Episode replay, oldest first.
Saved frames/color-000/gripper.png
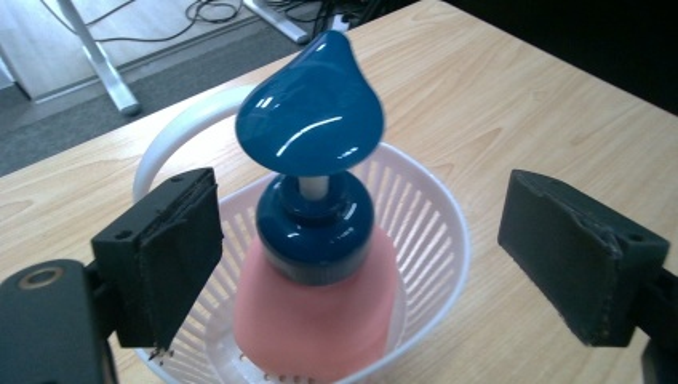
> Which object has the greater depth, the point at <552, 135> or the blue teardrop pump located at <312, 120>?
The point at <552, 135>
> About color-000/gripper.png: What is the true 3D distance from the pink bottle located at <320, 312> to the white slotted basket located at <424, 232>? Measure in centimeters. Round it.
8 cm
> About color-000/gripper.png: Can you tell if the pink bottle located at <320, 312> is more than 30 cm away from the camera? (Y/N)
N
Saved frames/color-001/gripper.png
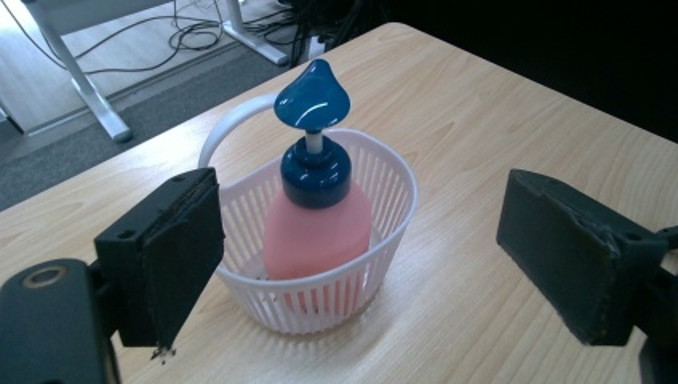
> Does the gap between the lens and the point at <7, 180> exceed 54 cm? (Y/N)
Y
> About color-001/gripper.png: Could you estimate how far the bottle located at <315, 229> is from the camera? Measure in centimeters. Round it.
19 cm
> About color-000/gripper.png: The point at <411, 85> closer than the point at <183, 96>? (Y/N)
Y
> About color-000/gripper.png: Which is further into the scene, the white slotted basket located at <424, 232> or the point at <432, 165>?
The point at <432, 165>
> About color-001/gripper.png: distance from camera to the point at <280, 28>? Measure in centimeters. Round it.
183 cm
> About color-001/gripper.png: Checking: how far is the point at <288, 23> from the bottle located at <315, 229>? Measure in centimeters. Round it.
191 cm
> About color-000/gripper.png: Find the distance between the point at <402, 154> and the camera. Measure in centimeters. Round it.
17 cm
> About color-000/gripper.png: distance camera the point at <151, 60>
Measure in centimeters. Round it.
146 cm
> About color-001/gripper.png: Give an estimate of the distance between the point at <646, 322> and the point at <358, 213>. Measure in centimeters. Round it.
14 cm
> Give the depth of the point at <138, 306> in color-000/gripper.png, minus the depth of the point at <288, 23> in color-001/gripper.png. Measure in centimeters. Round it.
-178 cm
